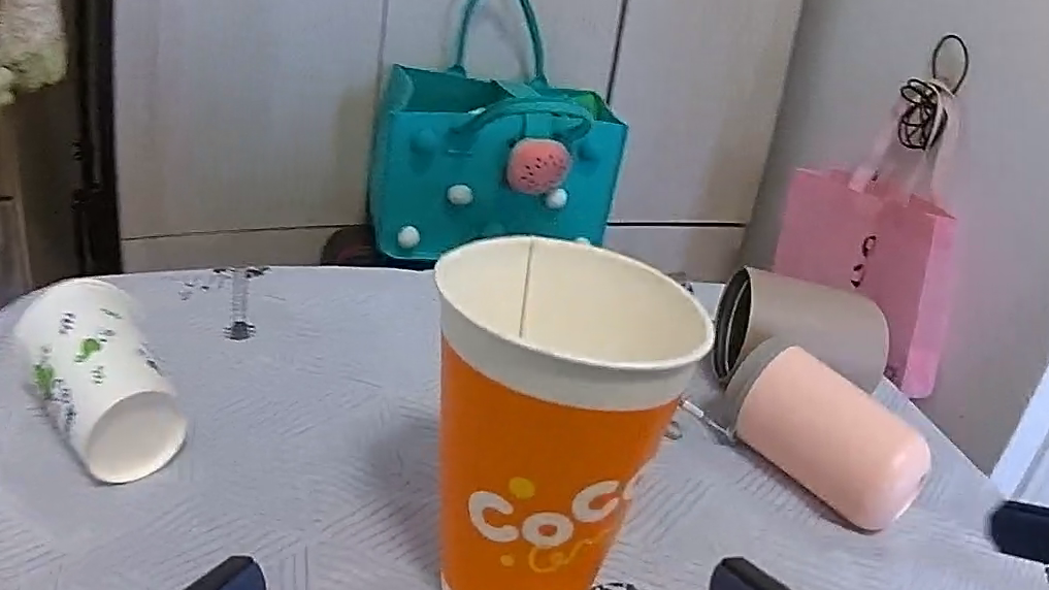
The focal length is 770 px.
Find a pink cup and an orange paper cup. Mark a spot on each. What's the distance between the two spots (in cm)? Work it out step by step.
Pink cup: at (832, 448), depth ≈ 37.0 cm
Orange paper cup: at (554, 453), depth ≈ 22.9 cm
Gap in the image plane ≈ 16.1 cm
Depth gap = 37.0 - 22.9 = 14.1 cm
Distance = √(gap in the image plane² + depth gap²) = √(16.1² + 14.1²) = 21.4 cm
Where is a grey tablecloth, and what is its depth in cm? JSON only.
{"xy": [317, 494], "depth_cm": 34.2}
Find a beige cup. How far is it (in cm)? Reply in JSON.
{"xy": [801, 329], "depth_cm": 43.7}
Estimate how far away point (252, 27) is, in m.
0.868
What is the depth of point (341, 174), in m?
1.024
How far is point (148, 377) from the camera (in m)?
0.315
